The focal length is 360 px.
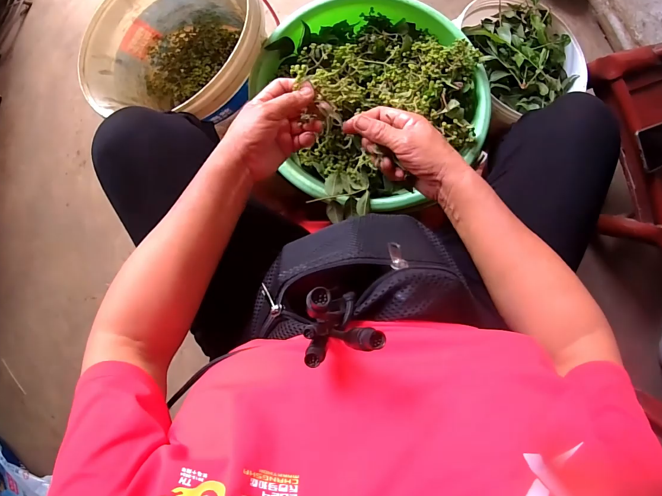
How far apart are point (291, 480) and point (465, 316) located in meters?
0.185

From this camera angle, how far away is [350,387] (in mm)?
204

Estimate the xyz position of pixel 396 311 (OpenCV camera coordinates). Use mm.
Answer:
(50, 48, 270)

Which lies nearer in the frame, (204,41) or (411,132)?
(411,132)

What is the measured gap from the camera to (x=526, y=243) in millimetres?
319

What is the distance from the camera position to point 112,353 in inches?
10.19

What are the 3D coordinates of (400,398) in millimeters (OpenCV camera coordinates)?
(41, 86, 195)

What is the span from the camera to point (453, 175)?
351 mm

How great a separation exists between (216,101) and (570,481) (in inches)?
22.09

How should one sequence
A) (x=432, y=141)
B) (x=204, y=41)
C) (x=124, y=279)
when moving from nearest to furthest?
(x=124, y=279) < (x=432, y=141) < (x=204, y=41)

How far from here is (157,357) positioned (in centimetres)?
27.8

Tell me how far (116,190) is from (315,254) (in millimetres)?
240

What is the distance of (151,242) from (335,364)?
0.661 ft

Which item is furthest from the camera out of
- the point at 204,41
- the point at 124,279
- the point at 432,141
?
the point at 204,41

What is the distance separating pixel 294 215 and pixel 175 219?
46.2 cm

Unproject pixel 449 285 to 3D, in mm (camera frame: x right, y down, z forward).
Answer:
(91, 28, 271)

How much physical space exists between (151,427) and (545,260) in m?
0.358

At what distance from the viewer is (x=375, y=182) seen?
525mm

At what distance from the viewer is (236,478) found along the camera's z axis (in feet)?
0.473

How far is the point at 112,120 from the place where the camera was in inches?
14.05

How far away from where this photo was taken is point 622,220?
59.9 centimetres

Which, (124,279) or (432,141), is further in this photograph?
(432,141)
